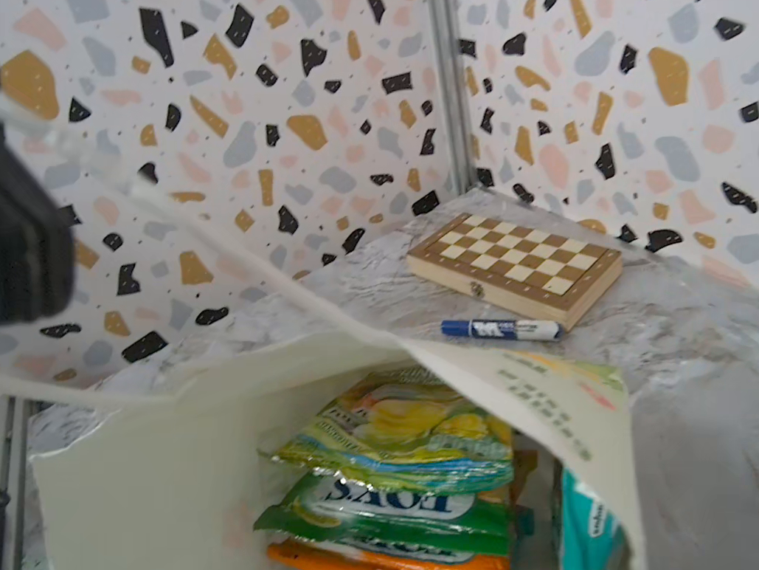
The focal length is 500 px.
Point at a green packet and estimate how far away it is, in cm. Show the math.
Location: (327, 508)
Edge pixels: (273, 505), (509, 521)
Size in pixels = √((509 - 273)² + (521 - 505)²) = 237 px
True size ≈ 13.2 cm
Depth = focal length × true size / size in pixels = 500 × 13.2 / 237 = 27.8 cm
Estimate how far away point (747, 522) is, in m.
0.345
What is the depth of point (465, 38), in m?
0.745
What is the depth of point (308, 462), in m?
0.269
